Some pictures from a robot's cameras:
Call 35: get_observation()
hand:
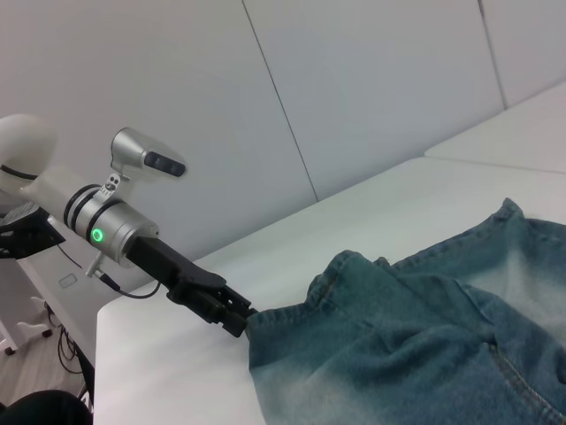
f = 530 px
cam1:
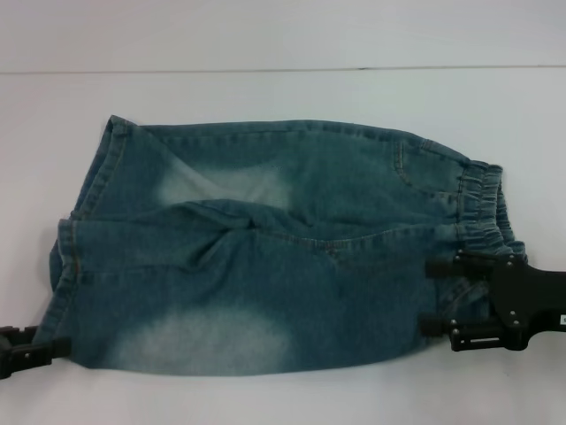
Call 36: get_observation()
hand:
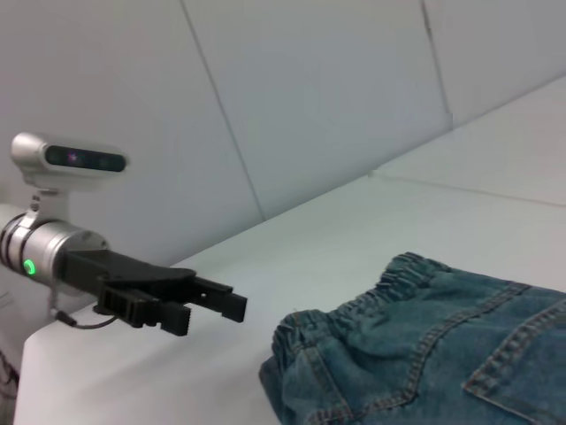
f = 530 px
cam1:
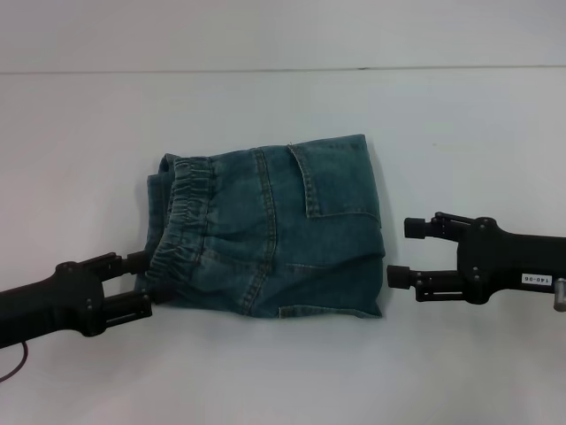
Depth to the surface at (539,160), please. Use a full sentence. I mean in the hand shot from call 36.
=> Judging by eye, the surface at (539,160) is 721 mm from the camera.
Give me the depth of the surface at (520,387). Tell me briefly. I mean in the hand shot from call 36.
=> The depth at the surface at (520,387) is 329 mm.
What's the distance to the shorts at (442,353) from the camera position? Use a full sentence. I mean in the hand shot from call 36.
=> The picture puts the shorts at (442,353) at a depth of 365 mm.
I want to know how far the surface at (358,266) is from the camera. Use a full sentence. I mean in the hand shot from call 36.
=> The camera sees the surface at (358,266) at a depth of 612 mm.
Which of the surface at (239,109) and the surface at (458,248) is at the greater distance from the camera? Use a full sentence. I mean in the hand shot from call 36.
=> Between the surface at (239,109) and the surface at (458,248), the one lying at greater depth is the surface at (239,109).
